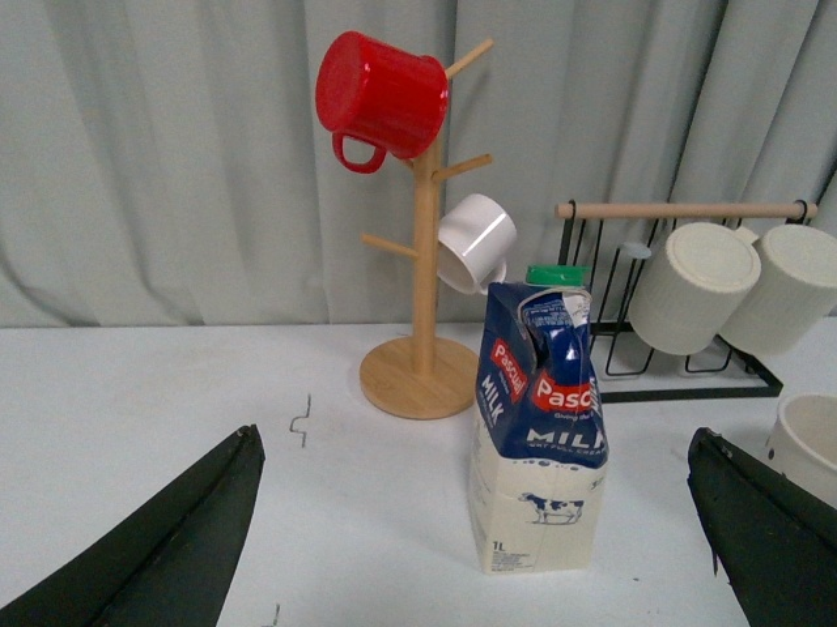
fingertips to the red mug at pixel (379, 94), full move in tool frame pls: left: 1.3 in / up: 1.1 in / forward: 11.2 in
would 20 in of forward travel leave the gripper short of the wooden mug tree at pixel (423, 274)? no
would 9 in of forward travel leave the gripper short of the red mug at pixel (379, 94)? yes
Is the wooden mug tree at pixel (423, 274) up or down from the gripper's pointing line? down
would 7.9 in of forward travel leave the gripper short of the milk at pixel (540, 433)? no
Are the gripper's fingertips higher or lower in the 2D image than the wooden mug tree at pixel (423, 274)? lower
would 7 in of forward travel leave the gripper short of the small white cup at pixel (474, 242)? yes
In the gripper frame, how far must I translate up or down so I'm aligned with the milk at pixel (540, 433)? down: 4.6 in
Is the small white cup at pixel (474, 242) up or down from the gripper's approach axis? down
